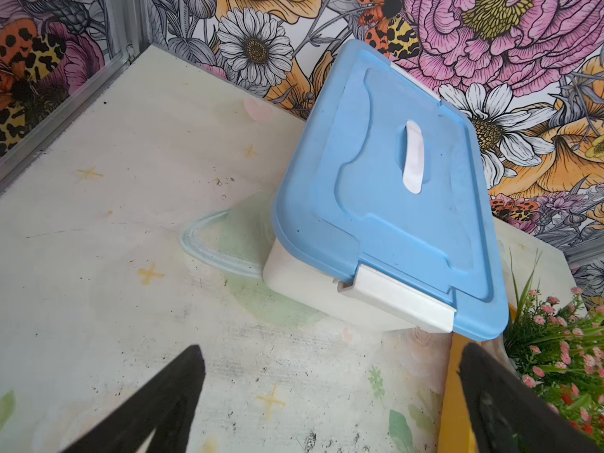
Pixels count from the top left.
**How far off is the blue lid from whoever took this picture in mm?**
213 millimetres

